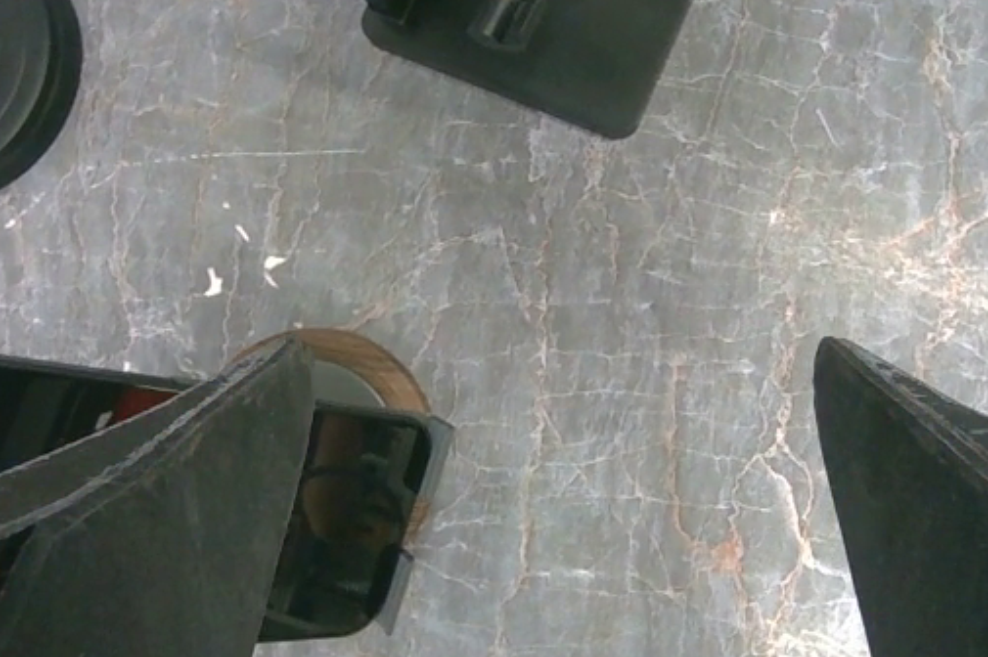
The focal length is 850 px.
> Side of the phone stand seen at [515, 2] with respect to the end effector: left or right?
The answer is left.
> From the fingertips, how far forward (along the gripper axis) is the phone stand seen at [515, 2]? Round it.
Around 14 cm forward.
